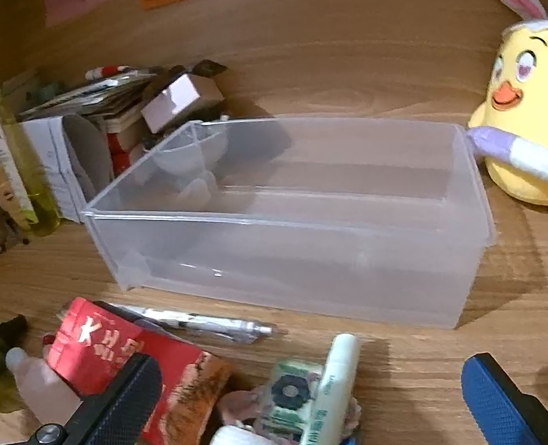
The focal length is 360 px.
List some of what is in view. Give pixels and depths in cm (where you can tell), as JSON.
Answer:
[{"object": "red packet", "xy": [102, 348], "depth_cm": 19.0}, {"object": "pen", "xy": [200, 322], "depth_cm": 22.2}, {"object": "clear plastic bin", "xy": [293, 220]}, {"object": "white-green tube", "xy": [322, 422], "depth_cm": 13.4}]

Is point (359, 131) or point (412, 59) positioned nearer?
point (359, 131)

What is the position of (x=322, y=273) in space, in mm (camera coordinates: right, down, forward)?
(26, 28, 196)

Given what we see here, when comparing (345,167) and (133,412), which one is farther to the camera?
(345,167)

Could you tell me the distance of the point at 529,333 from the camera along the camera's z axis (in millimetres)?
174

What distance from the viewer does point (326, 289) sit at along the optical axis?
0.668ft

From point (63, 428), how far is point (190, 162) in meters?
0.307

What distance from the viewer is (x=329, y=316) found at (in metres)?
0.220

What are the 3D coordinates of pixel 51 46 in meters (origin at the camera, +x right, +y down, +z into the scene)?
(-0.350, -0.280, 0.427)

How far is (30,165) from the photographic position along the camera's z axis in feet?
1.155

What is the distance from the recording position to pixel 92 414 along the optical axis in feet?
0.233

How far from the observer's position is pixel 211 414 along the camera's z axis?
0.162 meters

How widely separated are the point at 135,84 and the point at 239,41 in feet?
0.427

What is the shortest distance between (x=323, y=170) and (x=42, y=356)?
11.62 inches

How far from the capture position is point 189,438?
0.144 m

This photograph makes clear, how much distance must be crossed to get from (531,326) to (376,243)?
12.6cm

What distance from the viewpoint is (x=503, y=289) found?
8.15 inches
